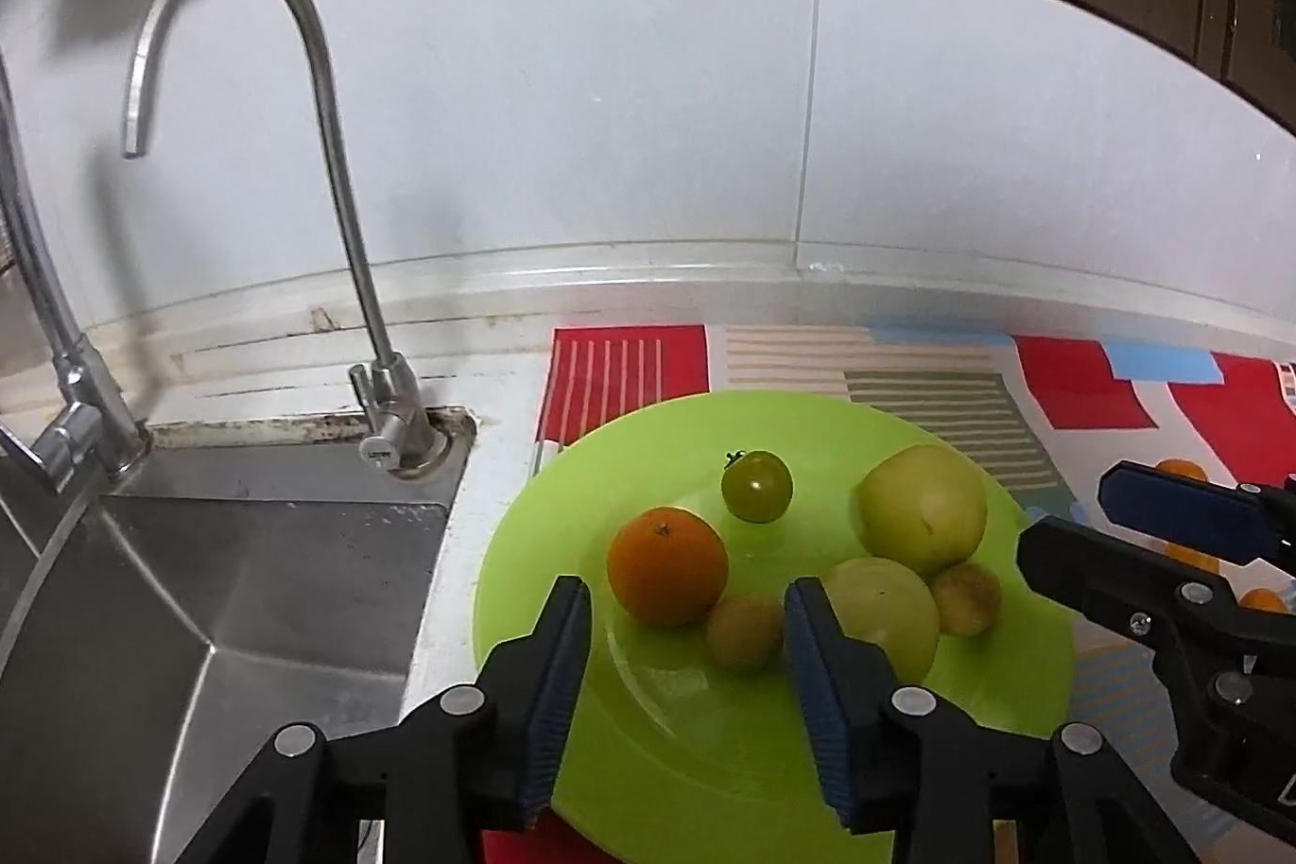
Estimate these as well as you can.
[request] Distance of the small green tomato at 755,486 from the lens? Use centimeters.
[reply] 22.3 cm
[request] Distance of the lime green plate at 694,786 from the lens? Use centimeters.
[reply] 14.7 cm
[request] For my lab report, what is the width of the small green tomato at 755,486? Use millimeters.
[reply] 29 mm
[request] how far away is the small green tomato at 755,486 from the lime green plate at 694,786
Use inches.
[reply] 4.5 in
